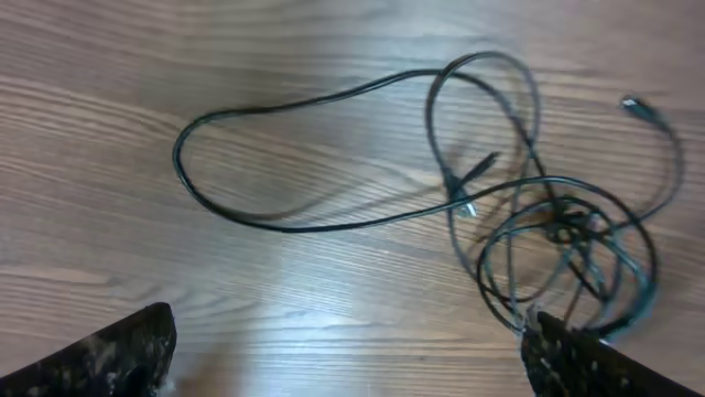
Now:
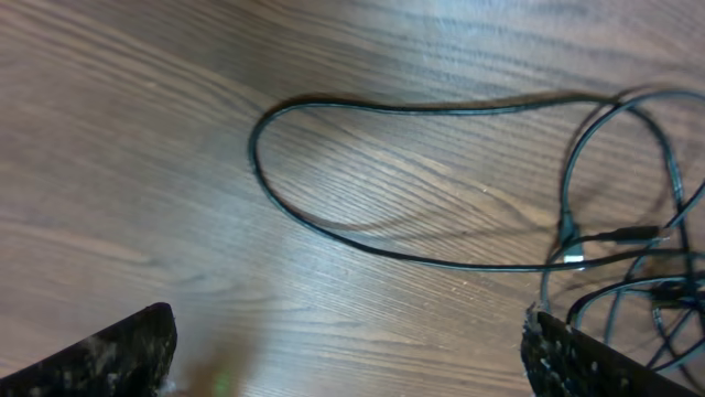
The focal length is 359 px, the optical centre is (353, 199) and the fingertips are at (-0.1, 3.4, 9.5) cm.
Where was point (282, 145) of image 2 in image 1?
[201, 155]
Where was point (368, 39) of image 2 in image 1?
[244, 61]
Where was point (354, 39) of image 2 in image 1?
[233, 63]
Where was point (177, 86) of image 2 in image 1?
[112, 122]
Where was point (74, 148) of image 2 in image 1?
[34, 187]
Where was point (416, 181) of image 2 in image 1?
[315, 165]
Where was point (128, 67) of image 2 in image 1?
[72, 114]
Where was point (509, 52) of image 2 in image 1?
[352, 51]
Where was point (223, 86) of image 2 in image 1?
[147, 116]
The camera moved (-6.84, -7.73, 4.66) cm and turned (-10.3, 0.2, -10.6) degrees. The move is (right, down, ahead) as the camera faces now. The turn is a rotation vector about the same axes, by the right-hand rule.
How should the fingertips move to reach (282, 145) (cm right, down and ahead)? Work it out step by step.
Same point in image 1: (201, 155)
Lens distortion: small
Without the rotation = (201, 155) rotated by (10.3, -0.2, 10.6) degrees = (210, 58)
Shift in y = 58 - 145 = -87 px
Pixels from centre = 58 - 199 = -141 px
Depth = (focal length * move down - pixels from centre * move ahead) / shift = (359 * (-7.73) - (-141) * 4.66) / (-87) = (-2775.07 - (-657.06)) / (-87) = -2118.01 / (-87) = 24.3 cm
Right of the camera = (x - centre x) * depth / focal length = (282 - 353) * 24.3 / 359 = -4.8 cm
Down from the camera = (y - centre y) * depth / focal length = (145 - 199) * 24.3 / 359 = -3.7 cm
Offset = (right, down, depth) - fingertips = (-4.8, -3.7, 24.3) - (-0.1, 3.4, 9.5) = (-4.7, -7.1, 14.8) cm
Between the fingers? no
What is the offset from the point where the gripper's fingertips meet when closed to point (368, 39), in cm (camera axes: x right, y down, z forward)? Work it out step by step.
Same point in image 1: (244, 61)
Lens distortion: small
Without the rotation = (244, 61) rotated by (10.3, -0.2, 10.6) degrees = (268, -40)
Shift in x = 268 - 368 = -100 px
Pixels from centre = 268 - 353 = -85 px
Depth = (focal length * move right - pixels from centre * move ahead) / shift = (359 * (-6.84) - (-85) * 4.66) / (-100) = (-2455.56 - (-396.1)) / (-100) = -2059.46 / (-100) = 20.6 cm
Right of the camera = (x - centre x) * depth / focal length = (368 - 353) * 20.6 / 359 = 0.9 cm
Down from the camera = (y - centre y) * depth / focal length = (39 - 199) * 20.6 / 359 = -9.2 cm
Offset = (right, down, depth) - fingertips = (0.9, -9.2, 20.6) - (-0.1, 3.4, 9.5) = (1.0, -12.6, 11.1) cm
Between the fingers? no
